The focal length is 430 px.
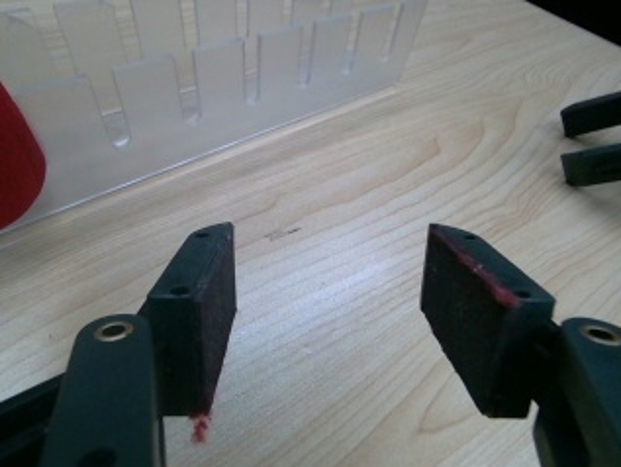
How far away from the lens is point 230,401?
0.645 feet

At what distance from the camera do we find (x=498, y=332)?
79 mm

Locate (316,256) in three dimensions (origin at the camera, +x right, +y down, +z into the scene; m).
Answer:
(0.003, 0.014, 0.260)

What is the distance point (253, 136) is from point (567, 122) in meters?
0.275

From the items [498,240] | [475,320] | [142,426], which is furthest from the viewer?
[498,240]

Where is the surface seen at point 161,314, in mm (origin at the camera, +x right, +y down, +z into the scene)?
(-27, 15, 75)

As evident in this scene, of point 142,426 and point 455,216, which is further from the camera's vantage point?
point 455,216

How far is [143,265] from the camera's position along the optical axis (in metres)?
0.232

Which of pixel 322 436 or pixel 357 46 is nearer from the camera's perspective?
pixel 322 436

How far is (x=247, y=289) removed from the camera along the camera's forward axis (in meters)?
0.237

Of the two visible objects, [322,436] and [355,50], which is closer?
[322,436]

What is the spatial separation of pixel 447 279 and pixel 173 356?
0.063 m

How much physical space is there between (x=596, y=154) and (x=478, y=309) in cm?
29.6

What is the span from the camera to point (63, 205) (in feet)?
0.788

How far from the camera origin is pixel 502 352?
0.258ft

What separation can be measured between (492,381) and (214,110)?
24.1 centimetres

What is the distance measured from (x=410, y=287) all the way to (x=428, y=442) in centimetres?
8.6

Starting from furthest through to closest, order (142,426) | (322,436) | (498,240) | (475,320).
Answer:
(498,240) > (322,436) > (475,320) > (142,426)

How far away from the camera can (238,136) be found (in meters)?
0.303

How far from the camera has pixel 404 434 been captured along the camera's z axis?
0.673 feet

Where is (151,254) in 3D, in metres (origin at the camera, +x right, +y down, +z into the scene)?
(-0.090, 0.012, 0.238)

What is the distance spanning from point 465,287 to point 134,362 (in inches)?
2.61

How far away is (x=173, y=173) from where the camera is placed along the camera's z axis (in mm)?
280
